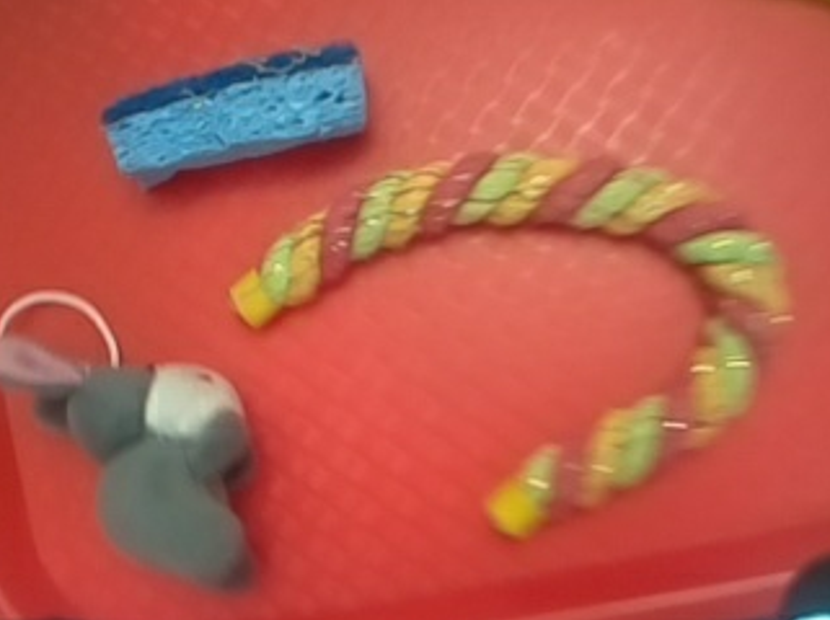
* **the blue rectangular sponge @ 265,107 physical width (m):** 0.022
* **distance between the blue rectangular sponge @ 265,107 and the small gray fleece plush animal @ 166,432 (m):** 0.085
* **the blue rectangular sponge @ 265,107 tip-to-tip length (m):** 0.067
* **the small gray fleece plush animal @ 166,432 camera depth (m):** 0.211
